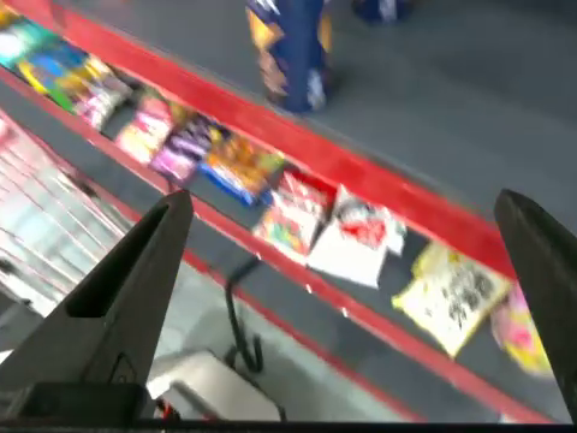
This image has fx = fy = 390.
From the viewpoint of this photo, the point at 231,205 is 83.8 centimeters away.
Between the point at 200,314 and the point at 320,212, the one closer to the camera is the point at 320,212.
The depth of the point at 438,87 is 39.1 centimeters.
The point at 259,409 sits 100.4 centimeters from the camera.
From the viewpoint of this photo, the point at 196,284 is 132.4 centimeters away.
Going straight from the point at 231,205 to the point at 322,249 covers 22.2 centimeters.
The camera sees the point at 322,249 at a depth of 74.7 centimeters.
